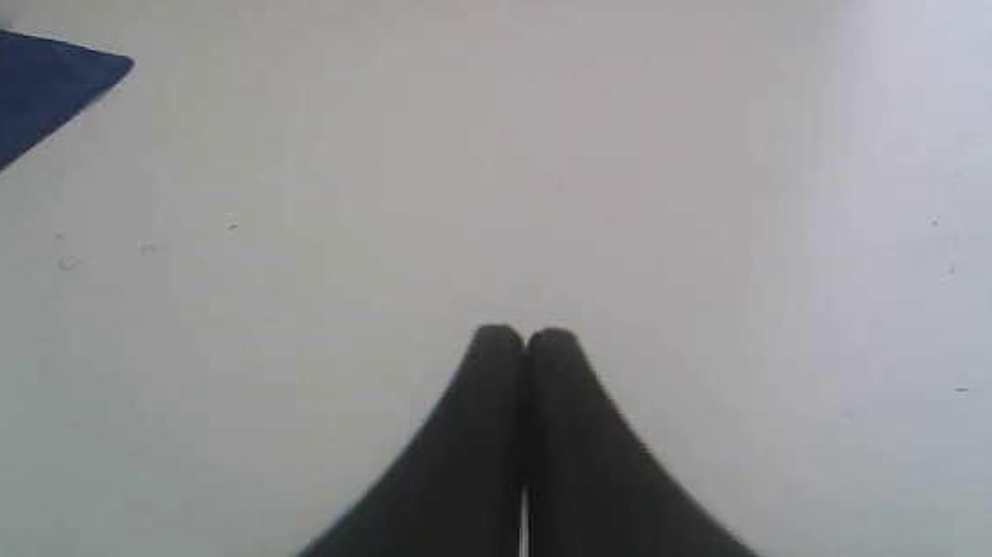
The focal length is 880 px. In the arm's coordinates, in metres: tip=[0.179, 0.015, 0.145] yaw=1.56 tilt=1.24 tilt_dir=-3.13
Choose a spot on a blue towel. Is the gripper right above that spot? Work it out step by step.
Blue towel: at (15, 92)
Spot straight below the gripper: below the picture
Error right in the picture ≈ -0.254 m
Error up in the picture ≈ 0.290 m
Picture right, in the arm's axes = (cos(yaw), sin(yaw)) = (cos(1.56), sin(1.56)) = (0.011, 1.000)
Picture up, in the arm's axes = (-sin(yaw), cos(yaw)) = (-1.000, 0.011)
Move = error right × picture right + error up × picture up = -0.254 × (0.011, 1.000) + 0.290 × (-1.000, 0.011) = (-0.293, -0.251) m
New position = tip + move = (0.179, 0.015) + (-0.293, -0.251) = (-0.114, -0.236) m
Distance to move = √((-0.293)² + (-0.251)²) = 0.386 m
Lined up (within 0.02 m)? 0.386 ≥ 0.02, so no
